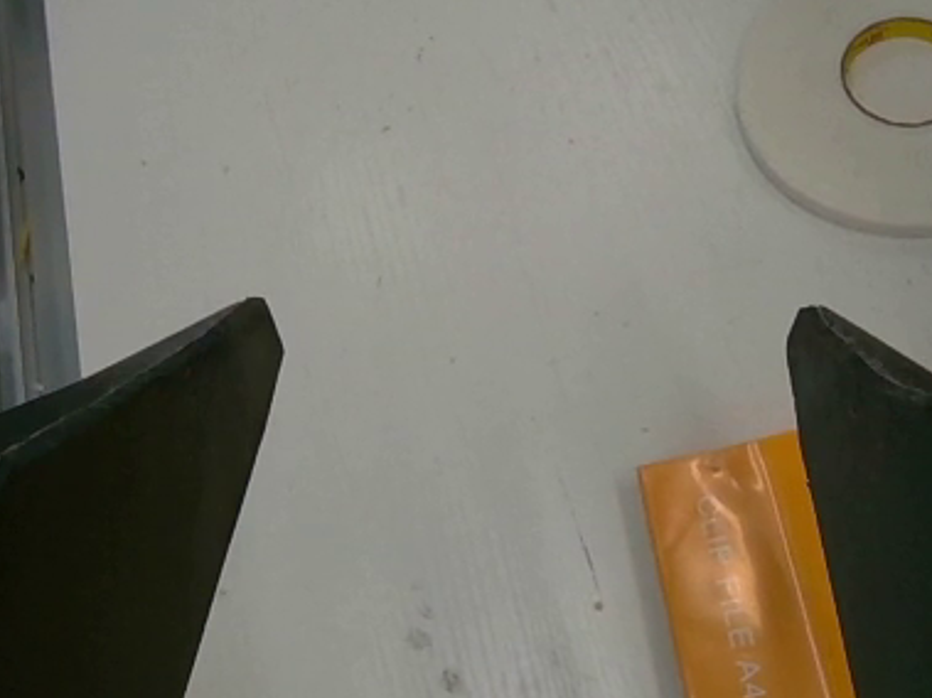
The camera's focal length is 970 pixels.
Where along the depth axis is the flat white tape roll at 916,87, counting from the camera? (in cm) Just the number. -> 31.9
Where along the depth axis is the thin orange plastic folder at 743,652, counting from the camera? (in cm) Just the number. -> 25.0
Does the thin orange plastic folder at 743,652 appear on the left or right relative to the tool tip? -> right
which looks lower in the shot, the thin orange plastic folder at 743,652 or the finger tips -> the thin orange plastic folder at 743,652
